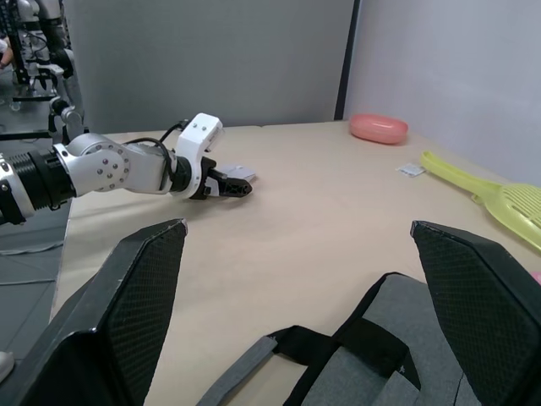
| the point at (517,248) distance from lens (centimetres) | 46.5 |
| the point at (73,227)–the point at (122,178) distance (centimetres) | 10.6 |
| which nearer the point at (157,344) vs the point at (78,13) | point at (157,344) |
